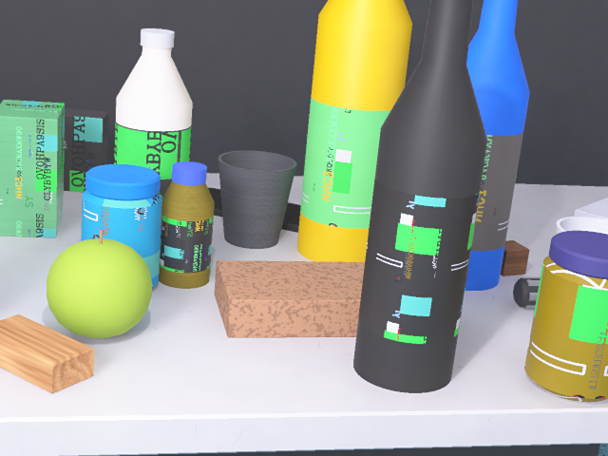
In camera coordinates, the jar seen at (124, 210) has a depth of 32.5 inches.
Comparing how far the cube seen at (514, 258) and the block seen at (43, 354) are from the camera, the farther is the cube.
The estimated depth of the box seen at (31, 168) from the camera is 37.5 inches.
